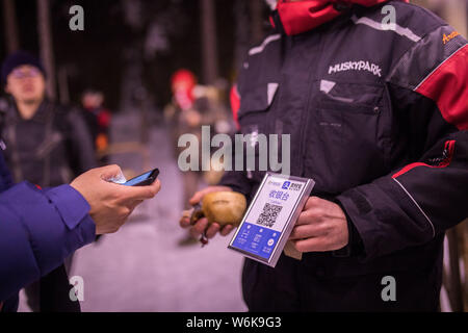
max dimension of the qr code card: 8 in
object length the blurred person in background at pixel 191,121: 58 in
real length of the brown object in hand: 6 in
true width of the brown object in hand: 3 in
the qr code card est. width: 4 in
